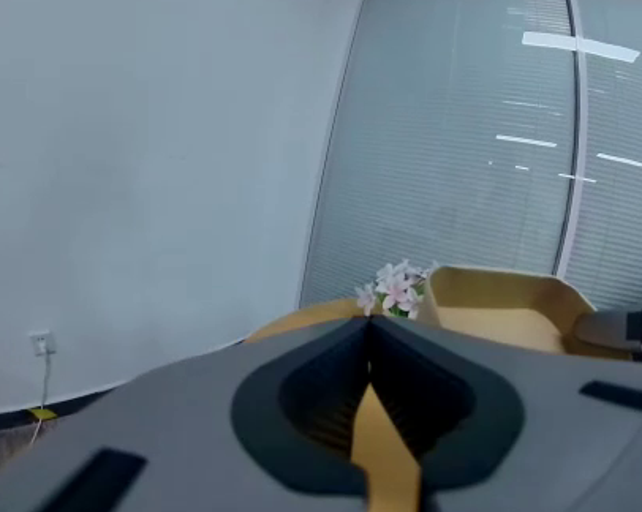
**Depth of the spot at pixel (x=237, y=256) from the viewer in millimeters? Number only.**
1124

**Depth of the spot at pixel (x=565, y=233) from the viewer in millimeters? Number only.**
571

**Depth of the spot at pixel (x=310, y=22) from the viewer in millimeters? Number only.**
921

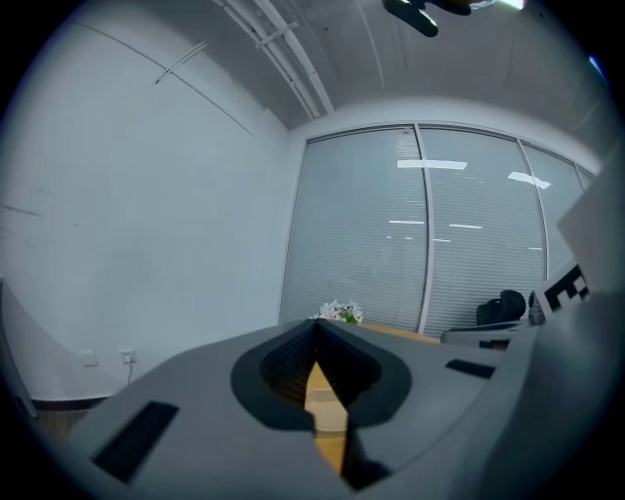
**Depth of the spot at pixel (x=258, y=269) from the viewer in millimeters? Number only.**
1215

**Depth of the spot at pixel (x=409, y=201) from the viewer in millimeters? Number only.**
912

**Depth of the spot at pixel (x=315, y=165) from the viewer in millimeters? Number only.**
1274

